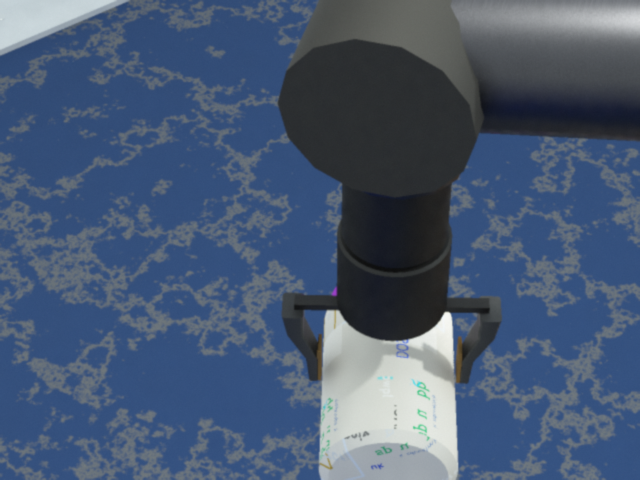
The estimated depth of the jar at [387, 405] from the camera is 0.96 m.
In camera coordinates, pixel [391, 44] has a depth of 0.75 m.
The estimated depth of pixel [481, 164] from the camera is 2.48 m.
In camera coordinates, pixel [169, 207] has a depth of 2.42 m.
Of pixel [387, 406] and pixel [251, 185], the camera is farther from pixel [251, 185].
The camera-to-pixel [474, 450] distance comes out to 2.09 m.
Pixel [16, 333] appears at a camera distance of 2.25 m.
